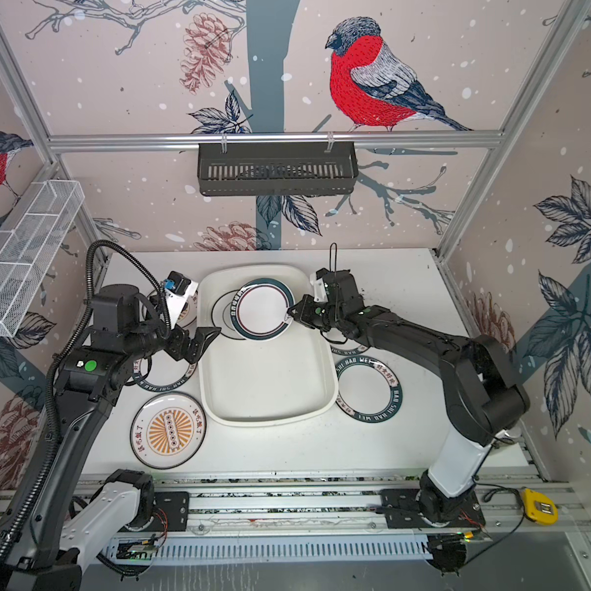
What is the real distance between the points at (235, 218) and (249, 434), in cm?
66.0
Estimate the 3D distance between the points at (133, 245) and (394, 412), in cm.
96.4
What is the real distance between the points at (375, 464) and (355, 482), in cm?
6.1
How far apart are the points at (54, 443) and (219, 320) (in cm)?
64.5
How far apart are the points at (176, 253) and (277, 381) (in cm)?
59.8
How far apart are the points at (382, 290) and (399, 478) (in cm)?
53.3
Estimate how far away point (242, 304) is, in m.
0.980
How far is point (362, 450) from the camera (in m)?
0.833
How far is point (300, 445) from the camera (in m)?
0.836
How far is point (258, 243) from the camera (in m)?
1.254
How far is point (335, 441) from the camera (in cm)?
85.1
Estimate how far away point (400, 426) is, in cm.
86.9
